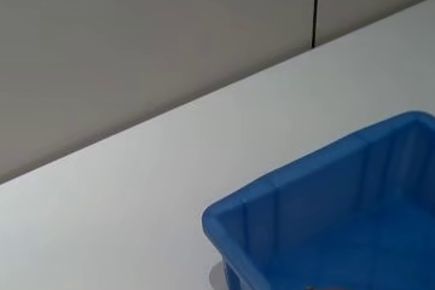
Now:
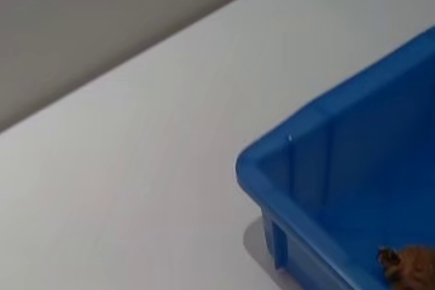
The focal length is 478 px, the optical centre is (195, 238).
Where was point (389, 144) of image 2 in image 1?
[327, 212]
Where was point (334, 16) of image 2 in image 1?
[304, 106]
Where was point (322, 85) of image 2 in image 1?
[287, 160]
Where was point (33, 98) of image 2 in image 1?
[56, 147]
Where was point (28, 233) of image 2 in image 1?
[41, 255]
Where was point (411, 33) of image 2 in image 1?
[363, 126]
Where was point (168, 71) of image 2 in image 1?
[167, 137]
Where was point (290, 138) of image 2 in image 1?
[244, 201]
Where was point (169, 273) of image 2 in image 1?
out of view
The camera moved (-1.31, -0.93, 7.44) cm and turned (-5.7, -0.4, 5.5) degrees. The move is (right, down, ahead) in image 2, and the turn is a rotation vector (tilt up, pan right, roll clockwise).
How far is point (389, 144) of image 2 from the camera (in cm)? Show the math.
Same point in image 1: (327, 212)
Lens distortion: small
With the camera's turn undone = (327, 212) rotated by (5.7, 0.4, -5.5) degrees = (327, 151)
Shift in x = 327 - 389 = -62 px
Pixels from centre = 327 - 195 = 132 px
Depth = (focal length * move right - pixels from centre * move ahead) / shift = (478 * (-1.31) - 132 * 7.44) / (-62) = (-626.18 - 982.08) / (-62) = -1608.26 / (-62) = 25.9 cm
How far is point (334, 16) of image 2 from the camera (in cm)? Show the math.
Same point in image 1: (304, 106)
Lens distortion: small
With the camera's turn undone = (304, 106) rotated by (5.7, 0.4, -5.5) degrees = (295, 42)
Shift in x = 295 - 334 = -39 px
Pixels from centre = 295 - 195 = 100 px
Depth = (focal length * move right - pixels from centre * move ahead) / shift = (478 * (-1.31) - 100 * 7.44) / (-39) = (-626.18 - 744) / (-39) = -1370.18 / (-39) = 35.1 cm
